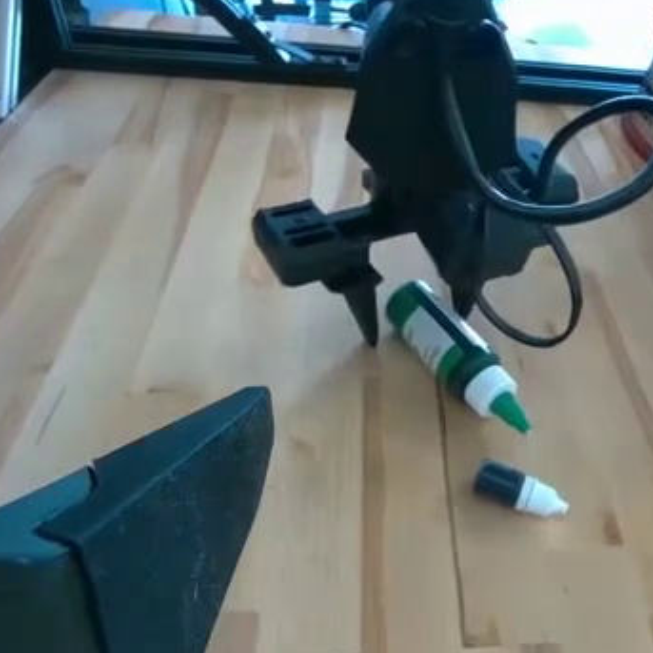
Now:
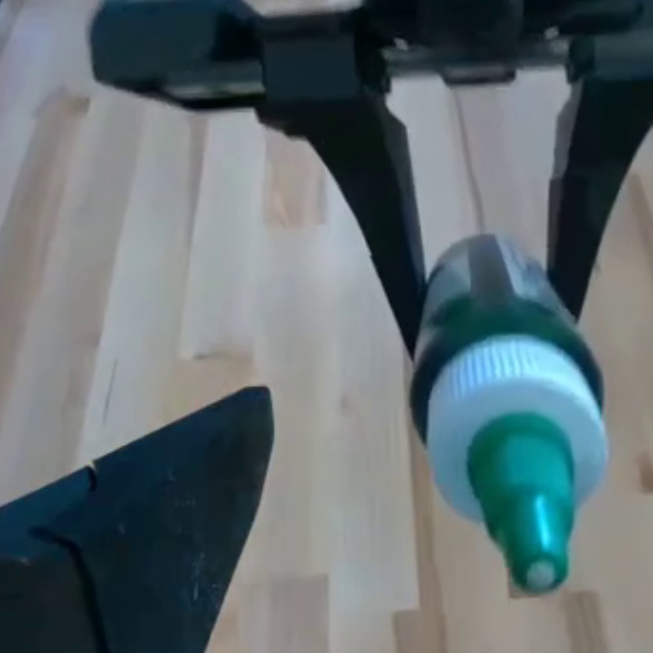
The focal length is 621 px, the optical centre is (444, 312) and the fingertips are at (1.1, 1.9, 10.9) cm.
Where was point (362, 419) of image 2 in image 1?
[315, 457]
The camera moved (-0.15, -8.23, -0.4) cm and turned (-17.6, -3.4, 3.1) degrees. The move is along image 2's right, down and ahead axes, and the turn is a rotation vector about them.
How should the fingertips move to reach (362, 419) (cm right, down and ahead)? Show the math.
Same point in image 1: (315, 457)
Lens distortion: small
Without the rotation = (315, 457) rotated by (17.6, 3.4, -3.1) degrees = (359, 269)
Shift in y = 269 - 419 = -150 px
Pixels from centre = 269 - 312 = -43 px
Depth = (focal length × move down - pixels from centre × move ahead) / shift = (621 × (-8.23) - (-43) × (-0.4)) / (-150) = (-5110.83 - 17.2) / (-150) = -5128.03 / (-150) = 34.2 cm
Right of the camera = (x - centre x) × depth / focal length = (362 - 444) × 34.2 / 621 = -4.5 cm
Down from the camera = (y - centre y) × depth / focal length = (419 - 312) × 34.2 / 621 = 5.9 cm
From the fingertips = (right, down, depth) - fingertips = (-4.5, 5.9, 34.2) - (1.1, 1.9, 10.9) = (-5.6, 4.0, 23.3) cm
Between the fingers? no
